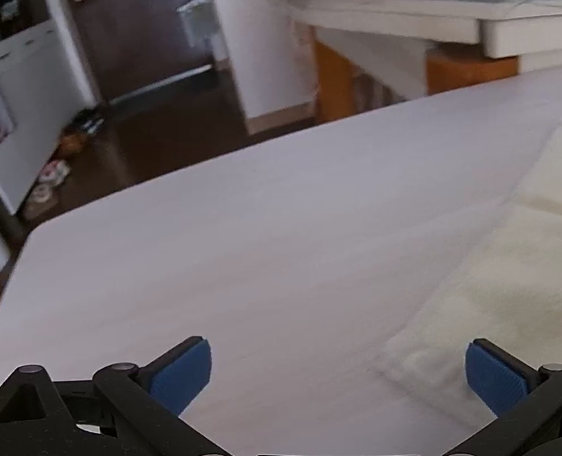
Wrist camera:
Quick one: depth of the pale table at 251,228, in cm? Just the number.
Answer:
28
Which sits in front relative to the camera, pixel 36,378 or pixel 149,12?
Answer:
pixel 36,378
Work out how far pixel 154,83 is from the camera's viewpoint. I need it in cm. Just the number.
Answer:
320
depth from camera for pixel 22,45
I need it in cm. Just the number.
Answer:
210
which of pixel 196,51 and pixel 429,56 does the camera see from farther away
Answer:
pixel 196,51
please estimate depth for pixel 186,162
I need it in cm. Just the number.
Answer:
193
